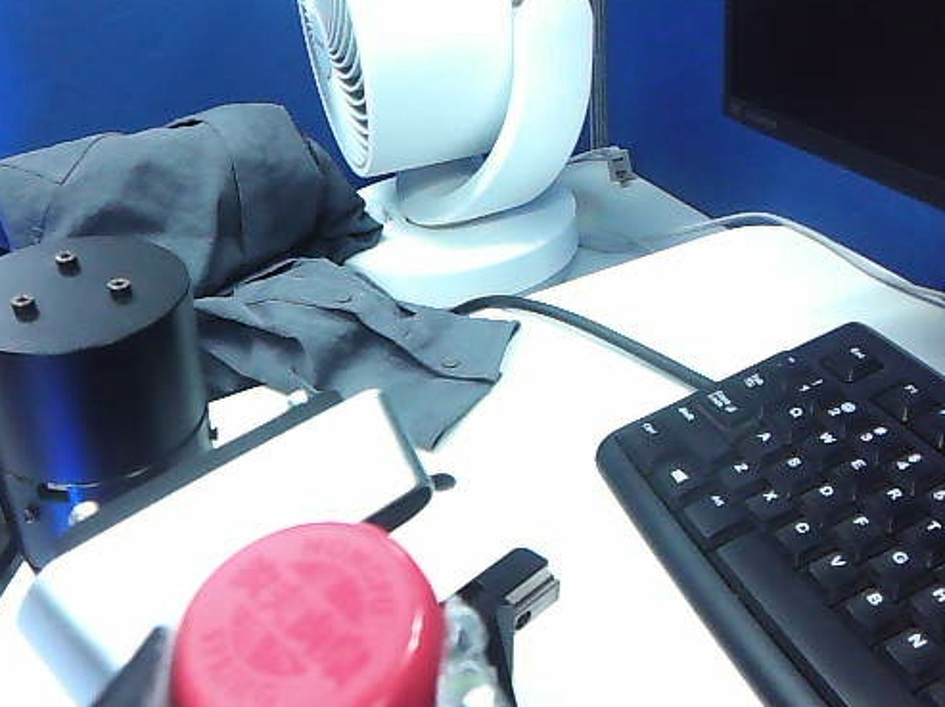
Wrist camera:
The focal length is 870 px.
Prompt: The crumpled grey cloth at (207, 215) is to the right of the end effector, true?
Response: nope

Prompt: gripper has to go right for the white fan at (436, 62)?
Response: yep

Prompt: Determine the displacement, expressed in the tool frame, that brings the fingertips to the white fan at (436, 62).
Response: right by 2.7 cm, down by 6.2 cm and forward by 44.5 cm

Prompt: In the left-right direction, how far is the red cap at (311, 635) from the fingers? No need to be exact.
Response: right by 1 millimetre

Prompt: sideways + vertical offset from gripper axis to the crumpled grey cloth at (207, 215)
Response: left by 10.7 cm and down by 14.2 cm

